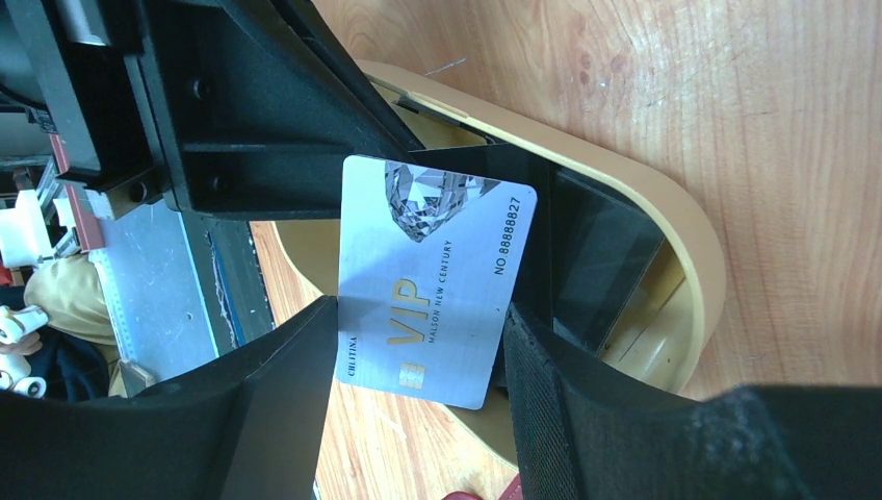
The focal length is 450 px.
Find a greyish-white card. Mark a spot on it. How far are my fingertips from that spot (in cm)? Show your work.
Where the fingertips would meet: at (419, 306), depth ≈ 14.9 cm
Greyish-white card: at (433, 223), depth ≈ 12.8 cm
Forward = object depth - fingertip depth = 12.8 - 14.9 = -2.1 cm
Right of the fingertips ≈ 0.5 cm
Down from the fingertips ≈ -2.6 cm
Distance = √(forward² + right² + down²) = √((-2.1)² + 0.5² + (-2.6)²) = 3.4 cm
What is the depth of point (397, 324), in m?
0.145
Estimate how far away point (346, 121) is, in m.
0.131
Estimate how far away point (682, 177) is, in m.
0.136
